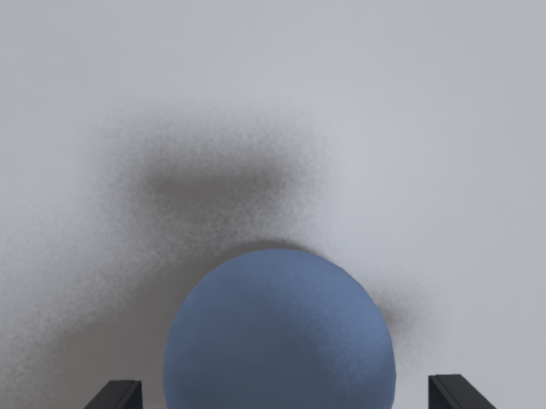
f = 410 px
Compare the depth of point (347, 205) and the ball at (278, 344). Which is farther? Point (347, 205)
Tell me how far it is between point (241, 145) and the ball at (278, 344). ~3.1 inches
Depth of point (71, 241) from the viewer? ~6.0 inches
